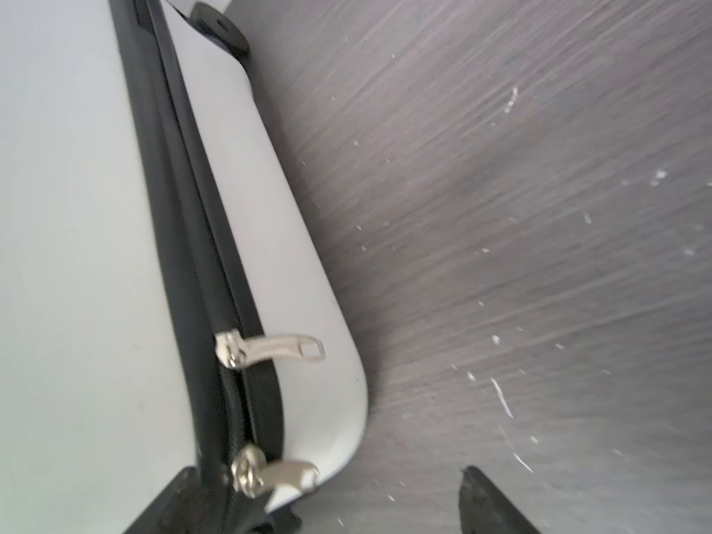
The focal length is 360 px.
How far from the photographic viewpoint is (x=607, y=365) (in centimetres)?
14.7

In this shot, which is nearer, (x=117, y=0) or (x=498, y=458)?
(x=498, y=458)

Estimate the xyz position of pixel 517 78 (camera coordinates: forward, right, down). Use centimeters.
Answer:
(18.6, 7.9, -8.7)

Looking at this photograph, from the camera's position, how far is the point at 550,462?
15.5 centimetres

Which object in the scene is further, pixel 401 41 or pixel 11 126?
pixel 401 41

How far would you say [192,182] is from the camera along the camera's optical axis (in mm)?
163

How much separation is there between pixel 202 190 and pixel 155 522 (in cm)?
13.2

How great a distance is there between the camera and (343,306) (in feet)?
0.79

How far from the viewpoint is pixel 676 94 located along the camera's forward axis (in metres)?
0.15

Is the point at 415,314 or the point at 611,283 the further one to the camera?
the point at 415,314

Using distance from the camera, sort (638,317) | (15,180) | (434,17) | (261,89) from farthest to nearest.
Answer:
(261,89), (434,17), (638,317), (15,180)

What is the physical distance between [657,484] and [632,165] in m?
0.11

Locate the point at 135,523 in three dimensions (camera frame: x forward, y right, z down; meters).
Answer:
(0.062, -0.040, 0.043)

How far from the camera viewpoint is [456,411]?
0.600 ft

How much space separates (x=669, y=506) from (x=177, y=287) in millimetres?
191

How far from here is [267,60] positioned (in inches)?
13.41

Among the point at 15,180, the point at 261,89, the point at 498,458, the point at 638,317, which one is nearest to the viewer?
the point at 15,180

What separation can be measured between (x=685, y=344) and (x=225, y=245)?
7.09 inches

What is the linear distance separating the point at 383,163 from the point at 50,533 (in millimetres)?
216

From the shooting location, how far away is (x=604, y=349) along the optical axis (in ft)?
0.49

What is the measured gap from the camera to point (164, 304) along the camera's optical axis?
130 mm

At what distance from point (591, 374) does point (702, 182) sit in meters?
0.08

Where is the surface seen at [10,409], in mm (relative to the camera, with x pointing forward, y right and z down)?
(92, -94, 36)
